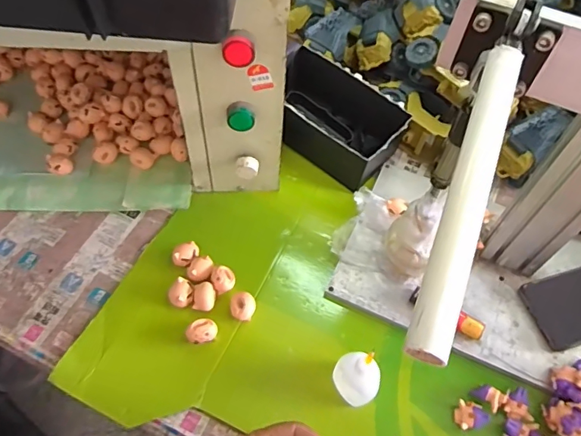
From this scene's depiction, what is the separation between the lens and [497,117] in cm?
26.8

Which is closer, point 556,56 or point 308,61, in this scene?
point 556,56

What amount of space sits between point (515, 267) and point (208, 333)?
0.35 meters

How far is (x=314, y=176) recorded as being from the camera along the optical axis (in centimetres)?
59.8

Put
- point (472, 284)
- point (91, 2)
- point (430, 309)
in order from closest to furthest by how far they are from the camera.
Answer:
1. point (430, 309)
2. point (91, 2)
3. point (472, 284)

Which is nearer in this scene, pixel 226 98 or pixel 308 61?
pixel 226 98

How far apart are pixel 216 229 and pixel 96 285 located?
0.14 metres

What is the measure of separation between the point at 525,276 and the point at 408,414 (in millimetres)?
207

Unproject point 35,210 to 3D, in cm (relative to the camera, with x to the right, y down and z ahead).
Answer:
(-30.6, -0.9, 56.5)

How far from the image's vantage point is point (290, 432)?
39.3 centimetres

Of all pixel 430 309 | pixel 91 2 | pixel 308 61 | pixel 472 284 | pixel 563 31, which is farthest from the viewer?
pixel 308 61

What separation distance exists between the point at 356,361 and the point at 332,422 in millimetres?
84

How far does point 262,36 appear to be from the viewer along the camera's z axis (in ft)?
1.30

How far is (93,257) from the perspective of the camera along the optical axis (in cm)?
53.5

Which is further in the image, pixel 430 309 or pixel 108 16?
pixel 108 16

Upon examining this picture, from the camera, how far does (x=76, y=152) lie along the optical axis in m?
0.58

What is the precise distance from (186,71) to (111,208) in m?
0.22

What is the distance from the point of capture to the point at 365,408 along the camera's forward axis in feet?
1.52

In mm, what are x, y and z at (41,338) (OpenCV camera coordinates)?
(-257, 124, 485)

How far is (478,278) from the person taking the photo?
53.3 cm

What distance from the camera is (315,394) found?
1.551ft

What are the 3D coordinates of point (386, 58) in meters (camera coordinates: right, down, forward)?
(0.130, -0.218, 0.643)

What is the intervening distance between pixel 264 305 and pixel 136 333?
136 mm
